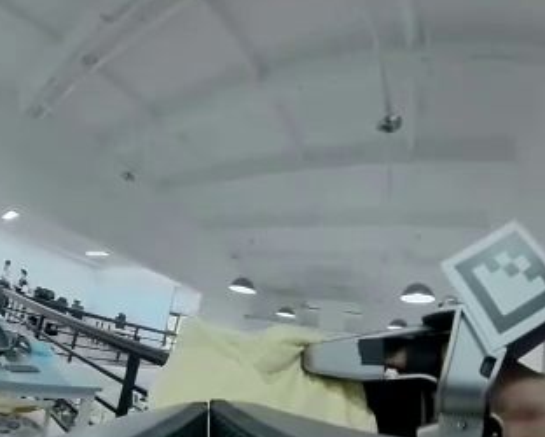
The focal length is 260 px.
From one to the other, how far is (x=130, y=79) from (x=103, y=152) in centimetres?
154.0

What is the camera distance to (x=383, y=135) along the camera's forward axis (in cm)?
319.1

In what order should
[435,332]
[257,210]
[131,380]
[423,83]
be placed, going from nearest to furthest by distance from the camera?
[435,332] → [131,380] → [423,83] → [257,210]

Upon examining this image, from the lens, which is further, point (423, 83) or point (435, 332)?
point (423, 83)

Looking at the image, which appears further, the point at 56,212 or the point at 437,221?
the point at 437,221

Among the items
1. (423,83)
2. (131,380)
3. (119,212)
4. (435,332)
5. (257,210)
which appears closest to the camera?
(435,332)

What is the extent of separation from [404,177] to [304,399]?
13.081 feet

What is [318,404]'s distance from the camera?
0.17 meters

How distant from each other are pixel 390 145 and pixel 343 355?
3.57 m

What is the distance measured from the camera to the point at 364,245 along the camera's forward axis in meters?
5.12

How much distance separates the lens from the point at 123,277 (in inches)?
199.46

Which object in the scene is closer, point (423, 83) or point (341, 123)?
point (423, 83)

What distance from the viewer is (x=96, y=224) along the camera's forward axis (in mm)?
3458

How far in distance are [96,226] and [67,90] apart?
2.01 meters

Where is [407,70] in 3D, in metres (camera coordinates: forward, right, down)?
(2.406, 1.302, -1.411)

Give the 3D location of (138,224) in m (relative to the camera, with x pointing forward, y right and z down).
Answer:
(4.144, -2.258, 0.037)

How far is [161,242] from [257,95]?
310.4cm

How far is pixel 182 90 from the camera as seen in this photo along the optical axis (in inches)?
108.82

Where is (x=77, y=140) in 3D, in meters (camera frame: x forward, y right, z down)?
(3.173, -2.696, -1.269)

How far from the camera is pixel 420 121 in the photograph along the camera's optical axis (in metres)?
2.92

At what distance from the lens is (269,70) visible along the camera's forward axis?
8.537ft

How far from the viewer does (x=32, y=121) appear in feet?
8.49

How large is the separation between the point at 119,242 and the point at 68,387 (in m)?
3.44
